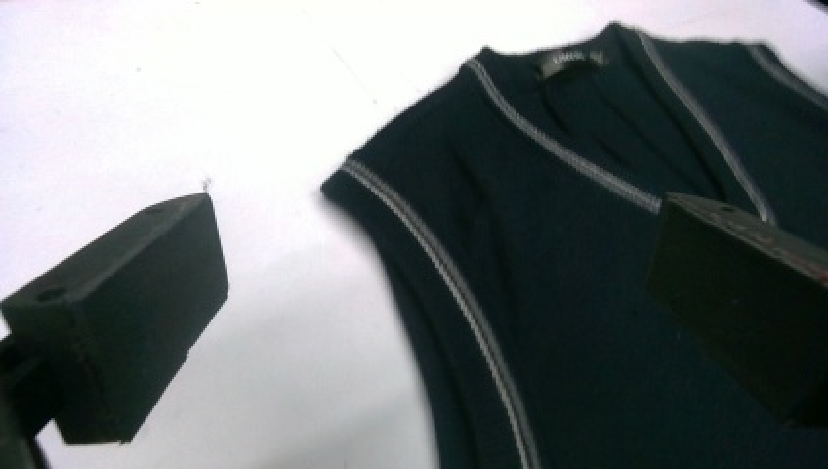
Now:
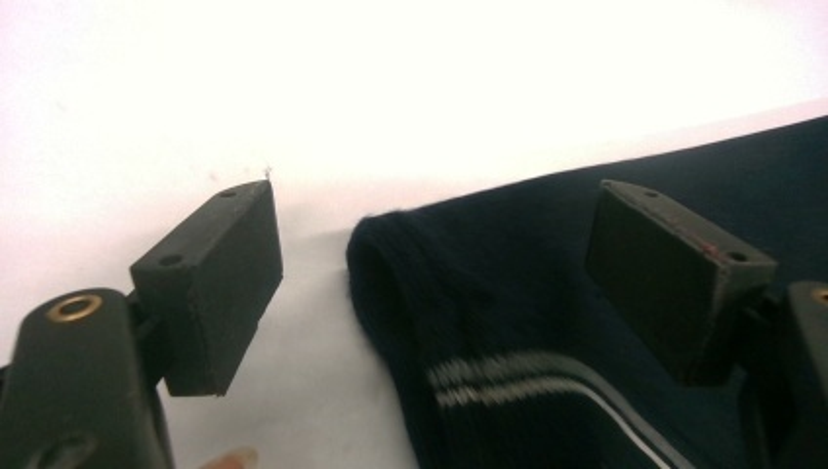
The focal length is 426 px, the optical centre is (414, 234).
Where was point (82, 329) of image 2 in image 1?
on the gripper
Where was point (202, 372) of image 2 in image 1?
on the gripper
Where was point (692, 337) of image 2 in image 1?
on the gripper
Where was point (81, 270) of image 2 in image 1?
out of view
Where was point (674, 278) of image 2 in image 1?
on the gripper
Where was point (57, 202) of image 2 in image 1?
out of view
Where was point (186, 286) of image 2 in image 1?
on the gripper
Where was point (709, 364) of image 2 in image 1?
on the gripper
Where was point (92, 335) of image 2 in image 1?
on the gripper
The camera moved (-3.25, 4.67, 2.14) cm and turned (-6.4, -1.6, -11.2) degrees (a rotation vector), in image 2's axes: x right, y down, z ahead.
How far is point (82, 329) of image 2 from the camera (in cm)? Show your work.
In image 1: it moves with the camera, so can't triangulate
Depth ≈ 6.1 cm
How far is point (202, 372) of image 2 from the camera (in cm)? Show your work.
In image 1: it moves with the camera, so can't triangulate
Depth ≈ 7.4 cm
